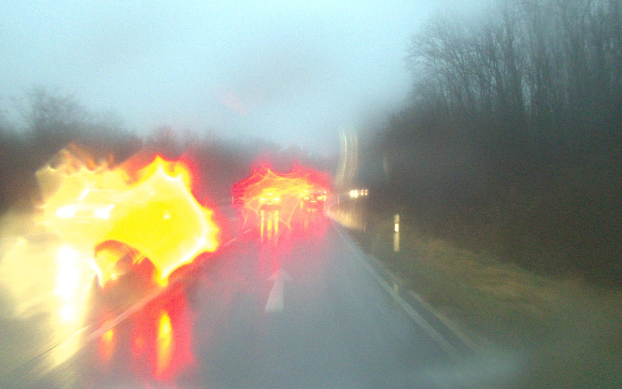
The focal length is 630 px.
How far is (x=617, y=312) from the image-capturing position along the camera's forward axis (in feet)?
26.8

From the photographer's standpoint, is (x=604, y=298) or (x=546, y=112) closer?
(x=604, y=298)

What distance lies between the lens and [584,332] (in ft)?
22.3

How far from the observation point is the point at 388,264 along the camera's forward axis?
45.7ft

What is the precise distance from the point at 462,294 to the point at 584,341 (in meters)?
3.06

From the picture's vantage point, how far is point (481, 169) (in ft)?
84.2

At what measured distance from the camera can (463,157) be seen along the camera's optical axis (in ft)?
92.0

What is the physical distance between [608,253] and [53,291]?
11794 mm

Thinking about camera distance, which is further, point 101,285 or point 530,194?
point 530,194

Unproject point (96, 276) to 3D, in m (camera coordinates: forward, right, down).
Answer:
(11.10, -3.80, 1.38)

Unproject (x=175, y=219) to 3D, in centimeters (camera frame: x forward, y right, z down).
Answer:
(1151, -249, 44)

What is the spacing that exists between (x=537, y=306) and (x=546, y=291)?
4.65 feet

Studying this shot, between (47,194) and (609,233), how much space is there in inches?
1288

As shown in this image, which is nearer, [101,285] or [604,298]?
[604,298]

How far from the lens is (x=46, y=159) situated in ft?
137

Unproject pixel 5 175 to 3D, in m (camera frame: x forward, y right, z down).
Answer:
(34.88, -17.09, -1.02)

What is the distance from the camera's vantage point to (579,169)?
15735 millimetres

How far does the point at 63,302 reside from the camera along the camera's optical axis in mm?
8767

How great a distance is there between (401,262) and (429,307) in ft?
16.9

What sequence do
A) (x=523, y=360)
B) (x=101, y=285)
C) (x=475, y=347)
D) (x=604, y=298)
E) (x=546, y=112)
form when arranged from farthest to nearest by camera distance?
(x=546, y=112)
(x=101, y=285)
(x=604, y=298)
(x=475, y=347)
(x=523, y=360)

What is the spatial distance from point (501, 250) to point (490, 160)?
6.27 meters

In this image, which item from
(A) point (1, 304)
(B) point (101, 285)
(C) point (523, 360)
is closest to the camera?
(C) point (523, 360)

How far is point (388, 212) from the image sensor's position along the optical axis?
1635cm
